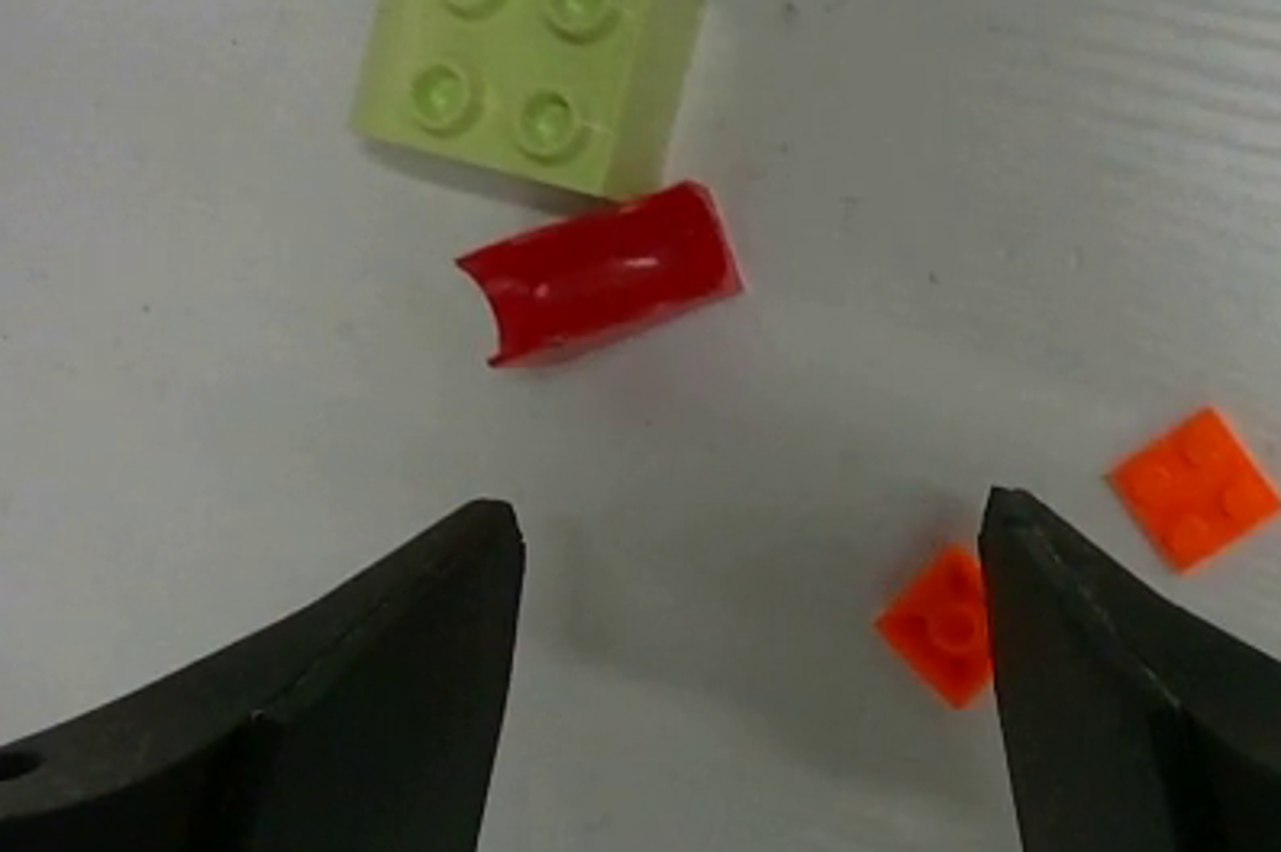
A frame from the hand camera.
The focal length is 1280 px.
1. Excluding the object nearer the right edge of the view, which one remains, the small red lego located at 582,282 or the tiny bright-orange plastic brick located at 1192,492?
the small red lego
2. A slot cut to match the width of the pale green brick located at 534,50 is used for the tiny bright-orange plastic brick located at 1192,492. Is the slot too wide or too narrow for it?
too wide
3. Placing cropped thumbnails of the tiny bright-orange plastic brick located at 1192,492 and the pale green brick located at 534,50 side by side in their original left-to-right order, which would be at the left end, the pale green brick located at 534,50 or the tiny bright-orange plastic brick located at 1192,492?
the pale green brick
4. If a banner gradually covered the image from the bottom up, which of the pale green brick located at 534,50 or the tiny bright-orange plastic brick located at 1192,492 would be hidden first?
the tiny bright-orange plastic brick
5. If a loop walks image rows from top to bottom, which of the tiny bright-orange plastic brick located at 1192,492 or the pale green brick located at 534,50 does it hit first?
the pale green brick
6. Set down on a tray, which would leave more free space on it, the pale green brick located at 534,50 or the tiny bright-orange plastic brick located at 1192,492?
the tiny bright-orange plastic brick
